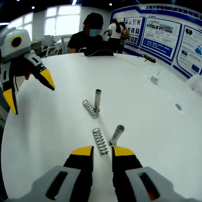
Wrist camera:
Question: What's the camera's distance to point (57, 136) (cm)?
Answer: 15.3 centimetres from the camera.

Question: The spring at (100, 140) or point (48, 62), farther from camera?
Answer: Point (48, 62), I'd say.

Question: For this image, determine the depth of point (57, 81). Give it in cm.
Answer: Estimated at 29.3 centimetres.

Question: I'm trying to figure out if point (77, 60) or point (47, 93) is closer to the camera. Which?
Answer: Looks like point (47, 93).

